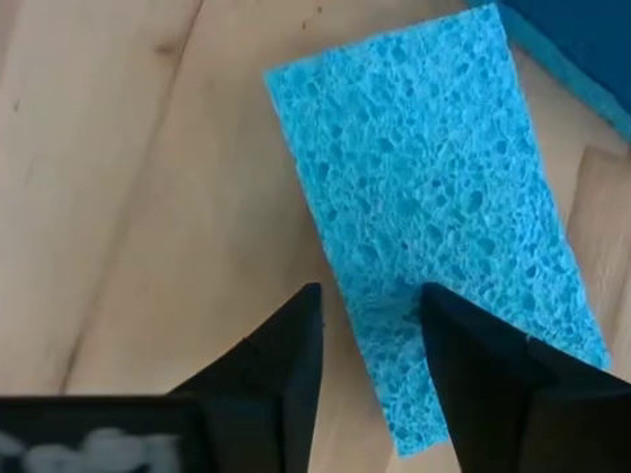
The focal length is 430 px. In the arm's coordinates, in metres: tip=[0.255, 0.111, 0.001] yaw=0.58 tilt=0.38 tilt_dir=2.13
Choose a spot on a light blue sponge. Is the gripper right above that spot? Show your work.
Light blue sponge: pixel (438, 224)
Where the gripper would land: (382, 305)
Gap right in the image: about 0.014 m
Gap up in the image: about 0.021 m
Image right, in the arm's axes = (cos(yaw), sin(yaw)) = (cos(0.58), sin(0.58)) = (0.836, 0.548)
Image up, in the arm's axes = (-sin(yaw), cos(yaw)) = (-0.548, 0.836)
Move = gap right * image right + gap up * image up = 0.014 * (0.836, 0.548) + 0.021 * (-0.548, 0.836) = (0.000, 0.025) m
Target = tip + move = (0.255, 0.111) + (0.000, 0.025) = (0.255, 0.136) m
Distance to move = sqrt(0.000^2 + 0.025^2) = 0.025 m
Lined up (within 0.02 m)? 0.025 >= 0.02, so no
